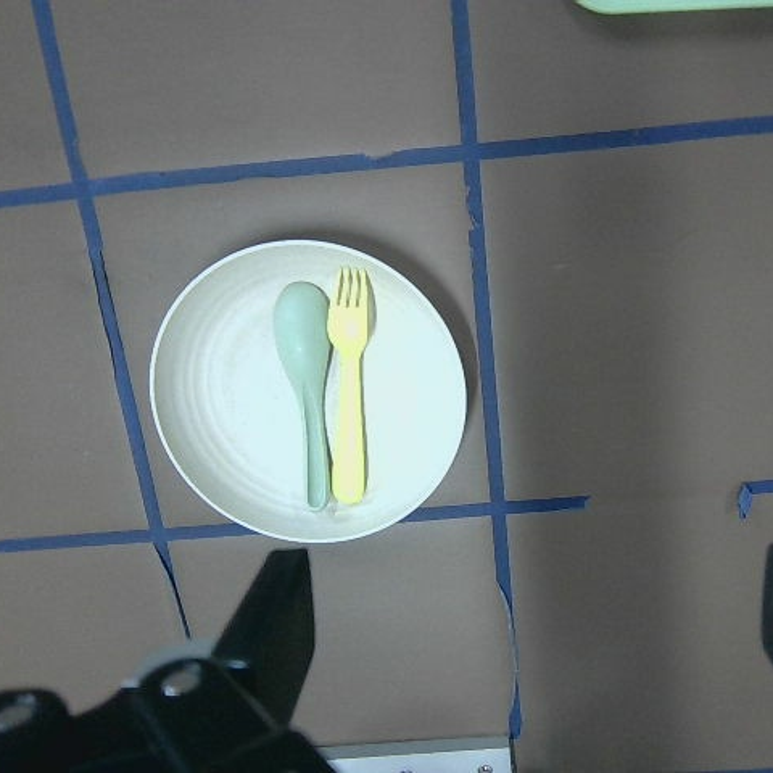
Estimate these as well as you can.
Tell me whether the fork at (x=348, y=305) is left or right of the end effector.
Left, I think.
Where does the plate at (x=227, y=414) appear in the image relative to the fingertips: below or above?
In the image, the plate at (x=227, y=414) is above the fingertips.
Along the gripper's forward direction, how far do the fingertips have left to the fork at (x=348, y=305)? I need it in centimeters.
Around 31.9 centimeters forward.
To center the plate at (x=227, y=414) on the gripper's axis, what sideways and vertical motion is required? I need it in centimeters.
Move the gripper 18.9 centimeters left and 5.3 centimeters down.
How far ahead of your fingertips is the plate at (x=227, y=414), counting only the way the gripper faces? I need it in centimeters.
About 33.8 centimeters along the axis.
